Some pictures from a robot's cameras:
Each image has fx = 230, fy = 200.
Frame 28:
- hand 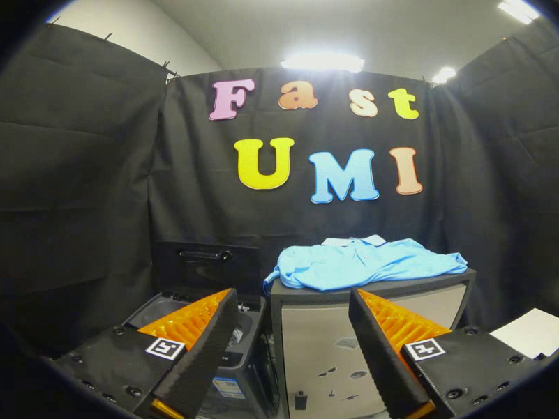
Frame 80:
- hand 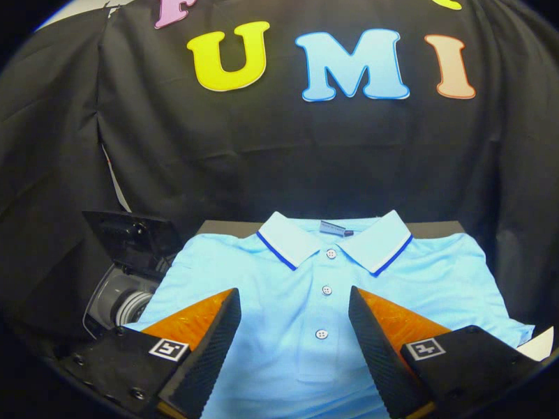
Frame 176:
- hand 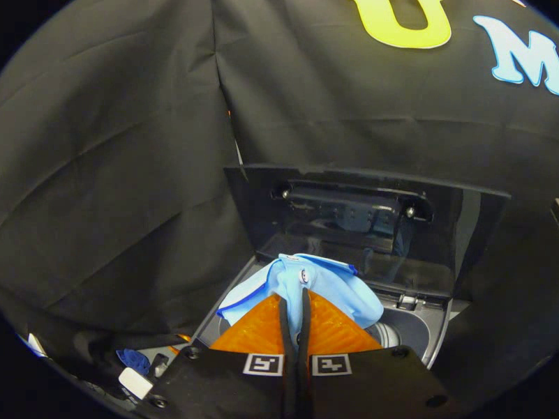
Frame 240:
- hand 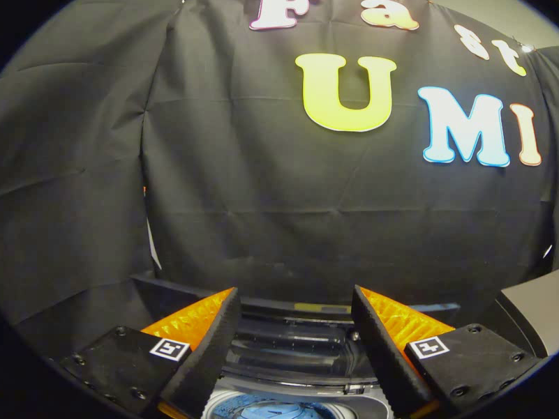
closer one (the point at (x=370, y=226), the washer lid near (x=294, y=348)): The washer lid near (x=294, y=348)
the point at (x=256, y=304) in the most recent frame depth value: 7.3 inches
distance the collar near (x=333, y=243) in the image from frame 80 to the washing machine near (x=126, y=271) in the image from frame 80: 23.6 inches
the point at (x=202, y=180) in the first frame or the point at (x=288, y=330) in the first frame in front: The point at (x=288, y=330) in the first frame
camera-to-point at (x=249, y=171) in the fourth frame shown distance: 26.0 inches
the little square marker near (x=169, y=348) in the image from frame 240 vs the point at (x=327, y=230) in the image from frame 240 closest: The little square marker near (x=169, y=348) in the image from frame 240
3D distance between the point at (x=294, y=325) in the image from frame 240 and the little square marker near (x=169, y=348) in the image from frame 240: 5.6 inches
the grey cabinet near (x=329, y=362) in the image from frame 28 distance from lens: 14.2 inches
